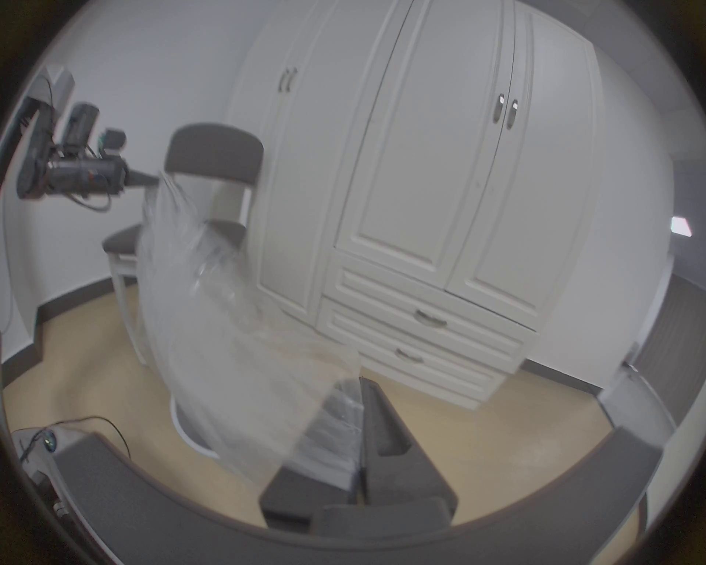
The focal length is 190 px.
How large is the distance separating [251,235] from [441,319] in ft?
2.778

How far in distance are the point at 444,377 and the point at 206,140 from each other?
4.192ft

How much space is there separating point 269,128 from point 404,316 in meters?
0.900

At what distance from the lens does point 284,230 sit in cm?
72.0

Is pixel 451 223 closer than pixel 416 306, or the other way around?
pixel 451 223

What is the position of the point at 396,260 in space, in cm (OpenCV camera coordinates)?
(14.1, -7.2, 60.2)

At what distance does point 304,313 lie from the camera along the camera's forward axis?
810mm

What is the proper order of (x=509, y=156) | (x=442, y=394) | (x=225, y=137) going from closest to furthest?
1. (x=509, y=156)
2. (x=225, y=137)
3. (x=442, y=394)

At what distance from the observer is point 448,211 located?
0.508 metres

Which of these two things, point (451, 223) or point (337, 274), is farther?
point (337, 274)

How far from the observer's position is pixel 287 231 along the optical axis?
71.7 centimetres

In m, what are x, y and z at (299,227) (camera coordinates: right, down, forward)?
(-0.204, -0.209, 0.695)

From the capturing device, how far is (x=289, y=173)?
64.1 cm

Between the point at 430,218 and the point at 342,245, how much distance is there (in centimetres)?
30.1

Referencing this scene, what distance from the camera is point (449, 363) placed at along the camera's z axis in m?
0.633

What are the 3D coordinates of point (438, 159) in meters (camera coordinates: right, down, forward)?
(0.249, -0.360, 0.470)

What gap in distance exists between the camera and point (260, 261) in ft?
2.670

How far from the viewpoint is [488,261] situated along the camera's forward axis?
1.654 ft

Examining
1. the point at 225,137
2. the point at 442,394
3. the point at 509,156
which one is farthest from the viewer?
the point at 442,394

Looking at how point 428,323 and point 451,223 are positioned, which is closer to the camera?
point 451,223

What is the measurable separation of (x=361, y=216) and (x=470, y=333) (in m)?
0.531

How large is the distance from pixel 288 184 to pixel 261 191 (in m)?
0.146

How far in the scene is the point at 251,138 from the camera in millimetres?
563
